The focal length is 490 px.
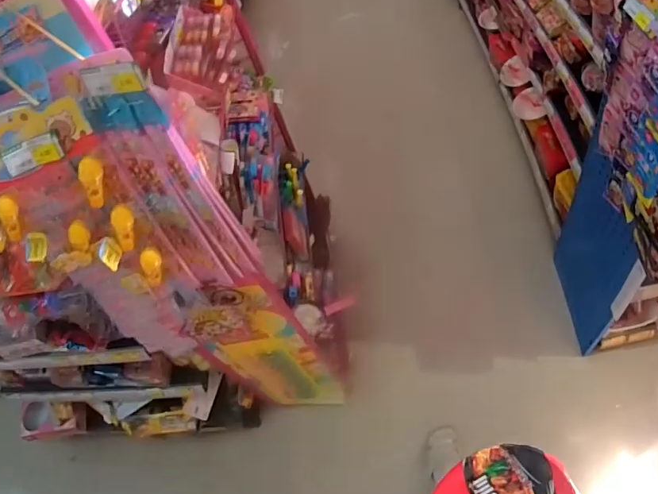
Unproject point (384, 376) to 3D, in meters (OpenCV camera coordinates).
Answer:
(0.192, 0.455, 1.666)

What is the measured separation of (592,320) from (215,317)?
109.8 cm

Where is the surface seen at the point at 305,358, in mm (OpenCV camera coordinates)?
(-61, 281, 1212)

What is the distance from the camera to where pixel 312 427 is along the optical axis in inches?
62.67

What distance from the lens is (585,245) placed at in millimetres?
1284

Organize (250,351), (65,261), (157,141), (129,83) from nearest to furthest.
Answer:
(129,83), (157,141), (65,261), (250,351)

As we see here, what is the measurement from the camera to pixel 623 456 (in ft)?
4.32

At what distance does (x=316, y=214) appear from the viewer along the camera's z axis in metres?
1.59

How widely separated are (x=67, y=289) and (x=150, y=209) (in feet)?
0.85

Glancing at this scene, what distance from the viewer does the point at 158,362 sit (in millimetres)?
1209

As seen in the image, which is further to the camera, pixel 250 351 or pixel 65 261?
pixel 250 351

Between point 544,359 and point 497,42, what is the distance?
4.717ft

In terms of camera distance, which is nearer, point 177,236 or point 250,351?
point 177,236

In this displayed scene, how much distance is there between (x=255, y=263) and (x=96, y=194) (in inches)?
11.23

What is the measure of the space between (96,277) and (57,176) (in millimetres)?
189

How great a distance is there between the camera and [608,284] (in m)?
1.19

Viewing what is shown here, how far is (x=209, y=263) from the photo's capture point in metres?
0.72

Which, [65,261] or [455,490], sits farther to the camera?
[65,261]

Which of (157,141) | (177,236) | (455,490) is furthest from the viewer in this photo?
(177,236)

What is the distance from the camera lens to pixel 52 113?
1.593 feet

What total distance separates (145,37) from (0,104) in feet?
1.64

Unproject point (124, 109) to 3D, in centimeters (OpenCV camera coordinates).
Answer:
(-23.3, -15.5, 50.2)

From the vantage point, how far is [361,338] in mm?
1734
